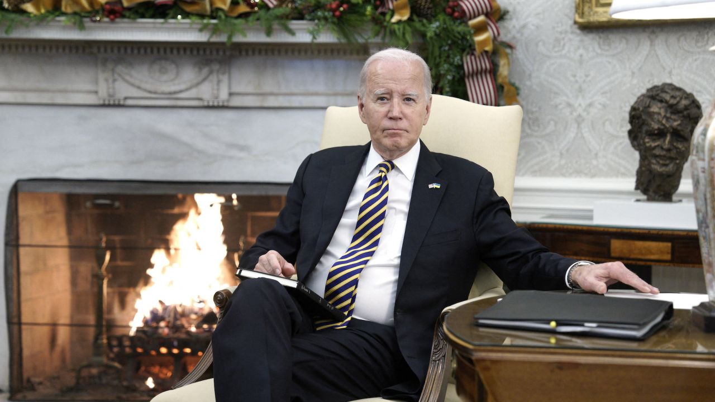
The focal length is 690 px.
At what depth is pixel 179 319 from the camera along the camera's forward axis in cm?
350

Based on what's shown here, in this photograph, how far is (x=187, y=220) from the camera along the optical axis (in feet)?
11.5

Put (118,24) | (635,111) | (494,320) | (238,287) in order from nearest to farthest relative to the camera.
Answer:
(494,320), (238,287), (635,111), (118,24)

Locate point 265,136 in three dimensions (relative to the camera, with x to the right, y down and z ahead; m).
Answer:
(-0.44, -0.31, 3.34)

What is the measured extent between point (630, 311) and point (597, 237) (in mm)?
1368

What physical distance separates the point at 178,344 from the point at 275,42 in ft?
5.12

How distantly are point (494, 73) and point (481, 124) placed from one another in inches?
37.9

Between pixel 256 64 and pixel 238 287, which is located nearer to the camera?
pixel 238 287

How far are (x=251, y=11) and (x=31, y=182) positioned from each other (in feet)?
4.76

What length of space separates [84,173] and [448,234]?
7.31ft

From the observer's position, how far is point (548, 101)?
10.3 ft

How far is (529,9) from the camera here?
3.12 metres

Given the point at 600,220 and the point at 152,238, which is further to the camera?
the point at 152,238

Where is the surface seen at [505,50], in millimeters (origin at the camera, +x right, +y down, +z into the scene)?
(648, -661, 3029)

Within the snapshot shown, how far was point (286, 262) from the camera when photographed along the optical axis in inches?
73.5

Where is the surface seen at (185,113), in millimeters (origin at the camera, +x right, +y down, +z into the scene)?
(-832, -426, 3344)

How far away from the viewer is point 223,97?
3.29 meters

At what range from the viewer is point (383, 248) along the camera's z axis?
75.2 inches

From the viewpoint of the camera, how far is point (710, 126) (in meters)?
1.16

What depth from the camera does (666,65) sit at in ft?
9.77

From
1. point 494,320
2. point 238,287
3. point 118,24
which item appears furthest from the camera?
point 118,24

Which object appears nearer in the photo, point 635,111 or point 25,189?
point 635,111

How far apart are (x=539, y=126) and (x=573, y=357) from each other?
2194 mm
